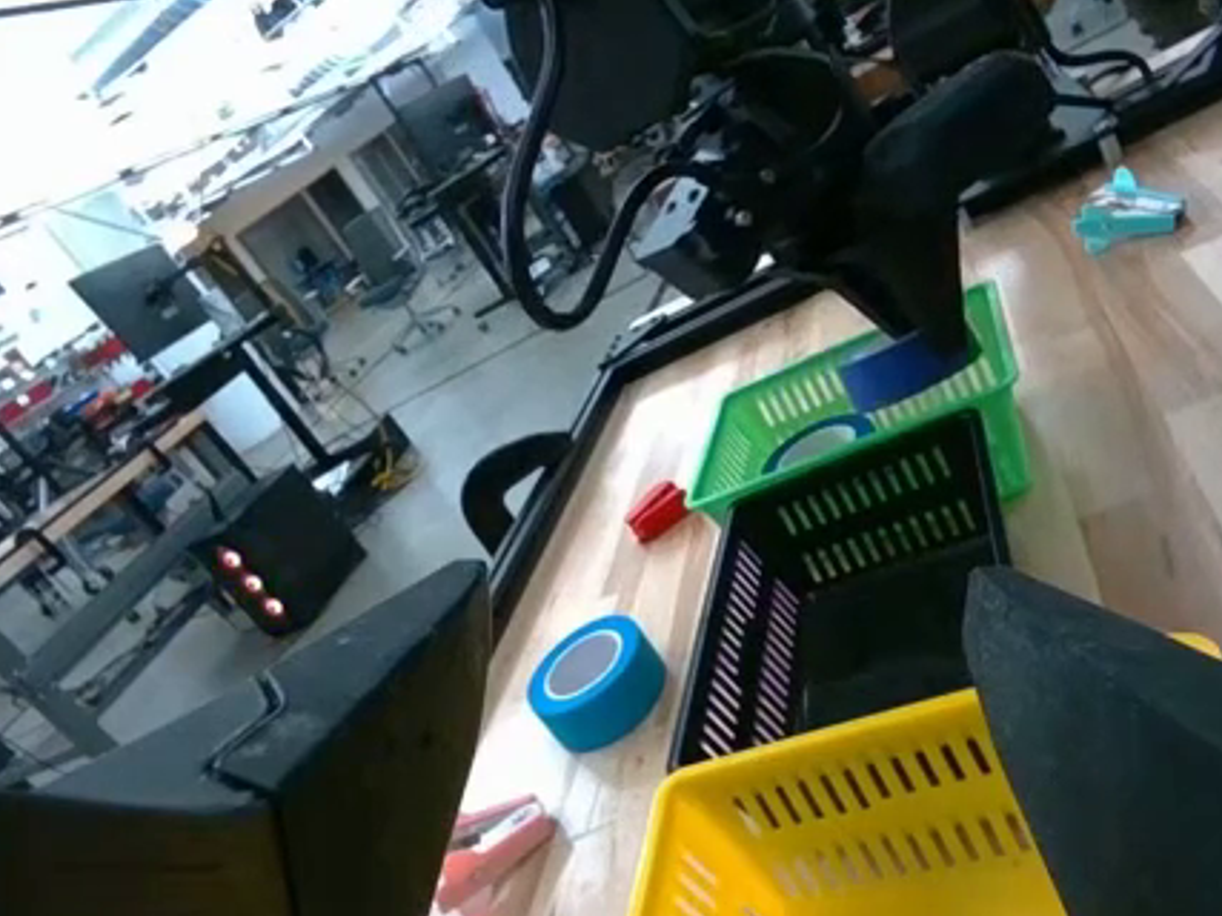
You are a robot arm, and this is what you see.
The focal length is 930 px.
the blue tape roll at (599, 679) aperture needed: 2.3 inches
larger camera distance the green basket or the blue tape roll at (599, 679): The green basket
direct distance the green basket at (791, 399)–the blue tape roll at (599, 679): 7.3 inches
